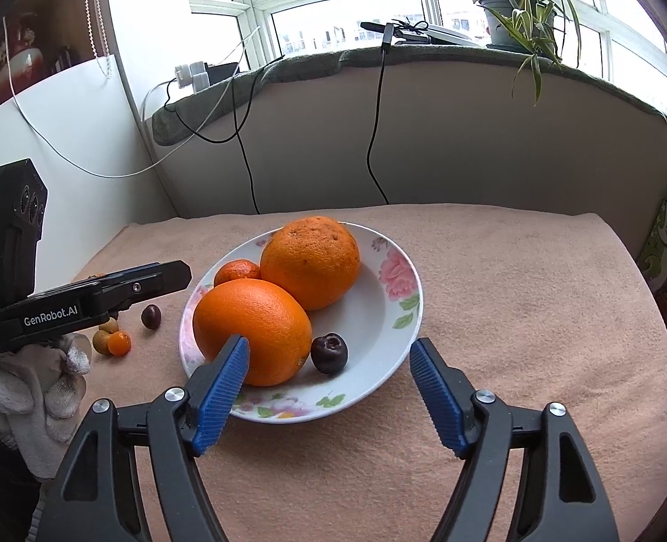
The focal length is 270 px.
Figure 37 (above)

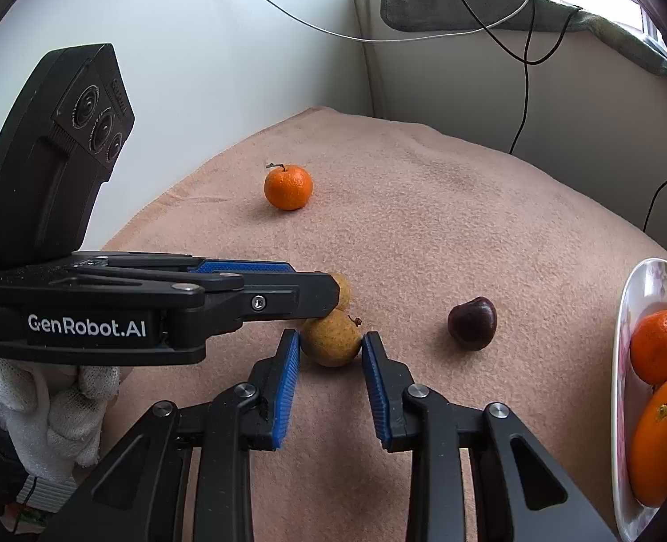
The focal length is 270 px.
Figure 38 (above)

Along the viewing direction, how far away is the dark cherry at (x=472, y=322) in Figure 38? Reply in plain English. Looking through the camera, the dark cherry at (x=472, y=322) in Figure 38 is about 10.8 centimetres away.
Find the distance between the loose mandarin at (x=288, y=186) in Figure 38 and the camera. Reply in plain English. The z-distance from the camera to the loose mandarin at (x=288, y=186) in Figure 38 is 18.9 centimetres.
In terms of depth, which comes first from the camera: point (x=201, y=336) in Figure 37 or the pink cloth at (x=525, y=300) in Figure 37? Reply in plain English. Measured from the camera, the closer of point (x=201, y=336) in Figure 37 and the pink cloth at (x=525, y=300) in Figure 37 is point (x=201, y=336) in Figure 37.
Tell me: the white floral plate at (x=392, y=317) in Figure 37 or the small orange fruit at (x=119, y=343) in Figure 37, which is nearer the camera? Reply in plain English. Of the white floral plate at (x=392, y=317) in Figure 37 and the small orange fruit at (x=119, y=343) in Figure 37, the lower depth value goes to the white floral plate.
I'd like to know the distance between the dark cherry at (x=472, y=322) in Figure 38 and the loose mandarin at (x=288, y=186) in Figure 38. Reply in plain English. The segment joining the dark cherry at (x=472, y=322) in Figure 38 and the loose mandarin at (x=288, y=186) in Figure 38 has a length of 14.9 centimetres.
